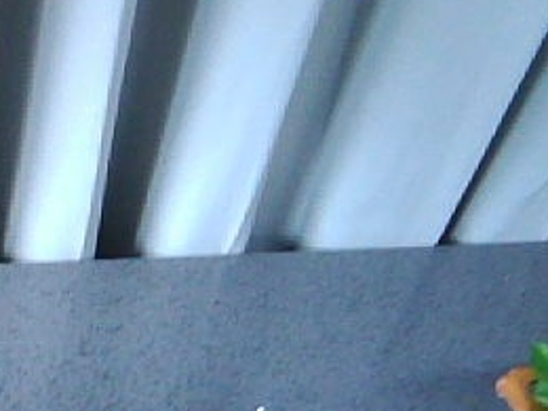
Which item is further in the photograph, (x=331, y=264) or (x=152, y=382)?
(x=331, y=264)

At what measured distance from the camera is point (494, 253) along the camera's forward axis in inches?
35.55

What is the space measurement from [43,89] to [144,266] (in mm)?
186

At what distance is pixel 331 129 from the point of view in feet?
2.609

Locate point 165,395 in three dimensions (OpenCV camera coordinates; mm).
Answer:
(-73, 128, 691)

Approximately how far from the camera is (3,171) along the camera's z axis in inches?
27.63

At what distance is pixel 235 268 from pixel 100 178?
150 mm

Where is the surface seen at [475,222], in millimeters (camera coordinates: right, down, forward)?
(169, 15, 903)

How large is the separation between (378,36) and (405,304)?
0.217 m

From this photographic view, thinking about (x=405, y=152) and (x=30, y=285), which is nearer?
(x=30, y=285)

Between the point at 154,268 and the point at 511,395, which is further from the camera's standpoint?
the point at 154,268

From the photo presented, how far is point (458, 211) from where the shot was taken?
894 mm

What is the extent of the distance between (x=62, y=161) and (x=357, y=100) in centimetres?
22.2

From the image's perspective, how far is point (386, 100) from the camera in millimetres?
769

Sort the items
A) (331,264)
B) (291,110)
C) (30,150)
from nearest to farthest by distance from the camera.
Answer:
1. (30,150)
2. (291,110)
3. (331,264)

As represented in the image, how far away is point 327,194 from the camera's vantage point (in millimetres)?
825

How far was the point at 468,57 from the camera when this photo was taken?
756 millimetres

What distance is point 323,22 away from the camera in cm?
71.2

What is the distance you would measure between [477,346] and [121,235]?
28.6cm

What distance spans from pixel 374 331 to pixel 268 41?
0.802 ft

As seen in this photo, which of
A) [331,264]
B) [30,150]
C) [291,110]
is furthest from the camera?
[331,264]

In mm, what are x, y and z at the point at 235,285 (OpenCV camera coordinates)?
(-30, 62, 793)

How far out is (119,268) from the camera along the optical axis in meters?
0.774
